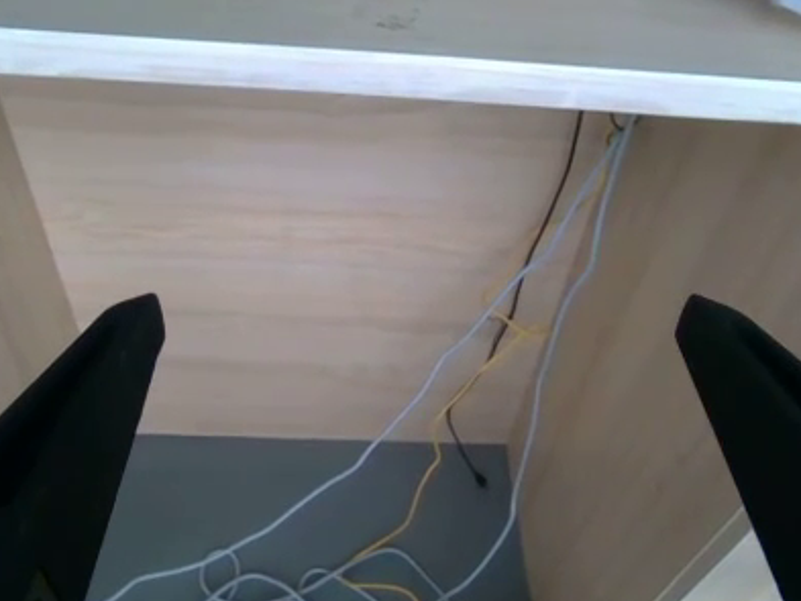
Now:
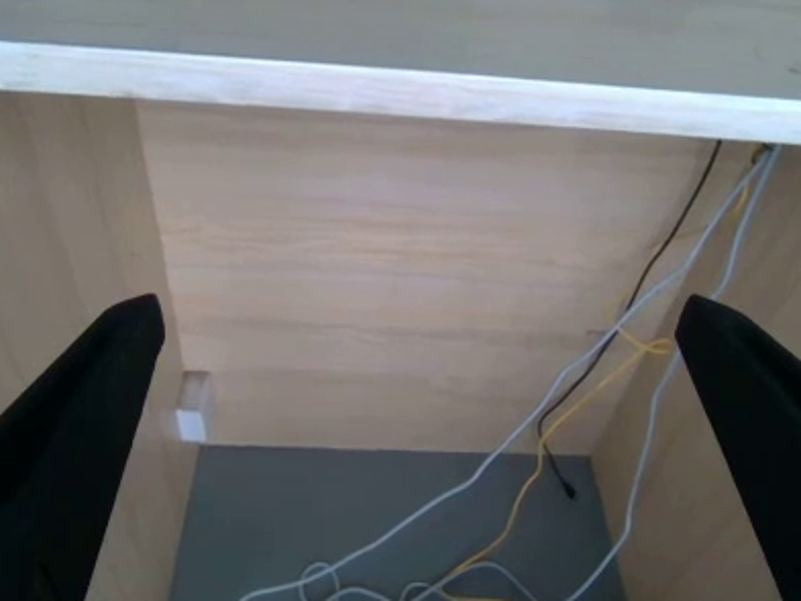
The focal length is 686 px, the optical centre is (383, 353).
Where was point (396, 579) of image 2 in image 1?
[297, 565]
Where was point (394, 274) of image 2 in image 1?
[277, 260]
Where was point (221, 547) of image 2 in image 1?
[126, 532]
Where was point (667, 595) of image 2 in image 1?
[554, 581]
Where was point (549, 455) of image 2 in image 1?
[457, 443]
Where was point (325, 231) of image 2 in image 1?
[201, 217]
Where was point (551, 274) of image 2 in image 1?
[434, 259]
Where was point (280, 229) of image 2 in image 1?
[157, 215]
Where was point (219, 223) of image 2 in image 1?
[95, 209]
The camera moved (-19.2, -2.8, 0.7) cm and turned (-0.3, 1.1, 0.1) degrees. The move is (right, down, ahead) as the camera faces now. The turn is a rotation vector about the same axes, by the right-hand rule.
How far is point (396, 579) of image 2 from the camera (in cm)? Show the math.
In image 1: (297, 565)
Lens distortion: small
Corrected for the turn = (297, 565) rotated by (0.3, -1.1, -0.1) degrees = (284, 562)
Shift in x = 284 − 396 = -112 px
Pixels from centre = 284 − 383 = -99 px
Depth = (focal length × move right − pixels from centre × move ahead) / shift = (686 × (-19.2) − (-99) × 0.7) / (-112) = (-13171.2 − (-69.3)) / (-112) = -13101.9 / (-112) = 117.0 cm
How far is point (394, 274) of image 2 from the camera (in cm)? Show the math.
In image 1: (277, 260)
Lens distortion: small
Corrected for the turn = (277, 260) rotated by (0.3, -1.1, -0.1) degrees = (263, 256)
Shift in x = 263 − 394 = -131 px
Pixels from centre = 263 − 383 = -120 px
Depth = (focal length × move right − pixels from centre × move ahead) / shift = (686 × (-19.2) − (-120) × 0.7) / (-131) = (-13171.2 − (-84)) / (-131) = -13087.2 / (-131) = 99.9 cm
